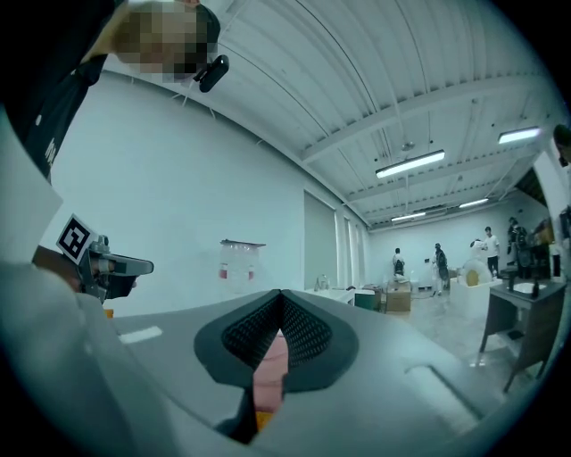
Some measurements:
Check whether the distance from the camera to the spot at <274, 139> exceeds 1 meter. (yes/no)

Yes

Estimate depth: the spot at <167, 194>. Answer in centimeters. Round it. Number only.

85

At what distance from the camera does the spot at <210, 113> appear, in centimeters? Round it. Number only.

120

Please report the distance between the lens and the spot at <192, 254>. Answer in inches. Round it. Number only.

36

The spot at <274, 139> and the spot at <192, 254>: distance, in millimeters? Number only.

1619

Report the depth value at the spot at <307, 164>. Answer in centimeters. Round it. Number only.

203

